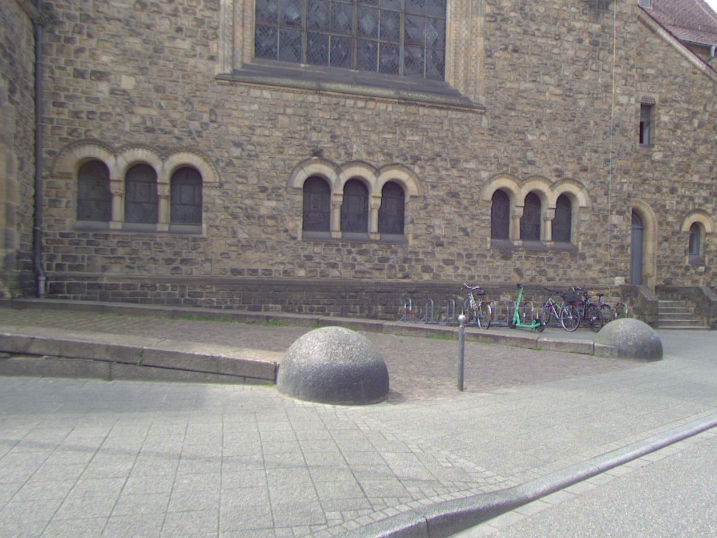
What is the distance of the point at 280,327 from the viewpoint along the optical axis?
11507 mm

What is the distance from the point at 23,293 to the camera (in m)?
12.2

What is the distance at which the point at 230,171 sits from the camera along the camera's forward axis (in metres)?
14.2

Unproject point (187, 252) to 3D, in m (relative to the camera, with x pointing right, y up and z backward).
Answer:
(-4.12, 0.37, -13.98)

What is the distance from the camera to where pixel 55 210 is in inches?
526

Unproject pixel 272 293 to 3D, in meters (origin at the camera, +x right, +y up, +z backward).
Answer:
(-2.12, -0.58, -14.29)

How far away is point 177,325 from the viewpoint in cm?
1083

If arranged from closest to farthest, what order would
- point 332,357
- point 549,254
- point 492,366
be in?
point 332,357
point 492,366
point 549,254

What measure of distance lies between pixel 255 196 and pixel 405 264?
4252 millimetres

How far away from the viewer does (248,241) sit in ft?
47.0

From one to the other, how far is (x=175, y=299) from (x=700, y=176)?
17.0 m

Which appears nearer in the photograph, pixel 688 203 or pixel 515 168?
pixel 515 168

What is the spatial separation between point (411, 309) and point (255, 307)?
3.89 meters

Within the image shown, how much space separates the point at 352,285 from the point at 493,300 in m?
3.66

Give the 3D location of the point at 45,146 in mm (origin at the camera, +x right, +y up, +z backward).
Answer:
(-7068, 2667, -13331)

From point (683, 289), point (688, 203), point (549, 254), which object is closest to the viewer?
point (549, 254)

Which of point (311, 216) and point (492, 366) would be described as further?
point (311, 216)

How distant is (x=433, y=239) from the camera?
15.4 metres

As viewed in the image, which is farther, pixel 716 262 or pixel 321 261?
pixel 716 262

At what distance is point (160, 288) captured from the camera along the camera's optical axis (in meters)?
13.7

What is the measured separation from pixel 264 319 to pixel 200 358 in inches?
212

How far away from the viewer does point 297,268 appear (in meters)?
14.6

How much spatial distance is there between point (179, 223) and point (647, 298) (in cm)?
1282
